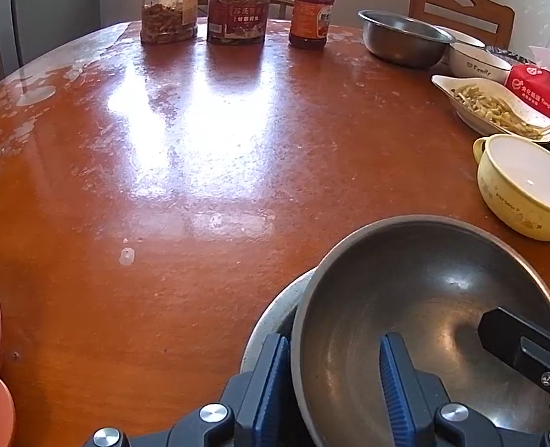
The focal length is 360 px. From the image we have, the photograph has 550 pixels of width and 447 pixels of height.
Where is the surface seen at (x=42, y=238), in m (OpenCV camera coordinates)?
(-0.168, 0.007, 0.223)

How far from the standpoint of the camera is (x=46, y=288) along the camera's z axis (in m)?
0.194

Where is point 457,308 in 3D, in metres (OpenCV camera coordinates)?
(0.080, 0.038, 0.144)

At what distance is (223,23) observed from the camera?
0.498 metres

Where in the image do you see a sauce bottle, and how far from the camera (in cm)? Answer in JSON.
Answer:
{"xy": [315, 5], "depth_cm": 47.6}

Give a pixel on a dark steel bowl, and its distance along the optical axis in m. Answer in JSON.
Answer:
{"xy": [417, 310], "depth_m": 0.146}

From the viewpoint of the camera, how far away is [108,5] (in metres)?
1.120

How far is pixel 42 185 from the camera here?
26.3 cm

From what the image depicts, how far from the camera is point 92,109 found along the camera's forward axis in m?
0.357

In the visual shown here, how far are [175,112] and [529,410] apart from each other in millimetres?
370

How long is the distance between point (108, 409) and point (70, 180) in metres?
0.193

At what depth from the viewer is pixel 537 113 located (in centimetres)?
39.9

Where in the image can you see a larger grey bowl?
(276, 327)

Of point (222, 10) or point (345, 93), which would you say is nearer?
point (345, 93)

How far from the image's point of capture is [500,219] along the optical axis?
10.44 inches

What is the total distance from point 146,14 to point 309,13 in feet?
0.861

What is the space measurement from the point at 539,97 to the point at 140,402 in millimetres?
561

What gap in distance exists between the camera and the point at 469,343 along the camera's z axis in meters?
0.137

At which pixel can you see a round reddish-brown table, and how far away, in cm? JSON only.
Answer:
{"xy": [152, 167], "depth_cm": 28.3}

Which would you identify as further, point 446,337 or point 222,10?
point 222,10

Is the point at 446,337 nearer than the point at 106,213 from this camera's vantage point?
Yes
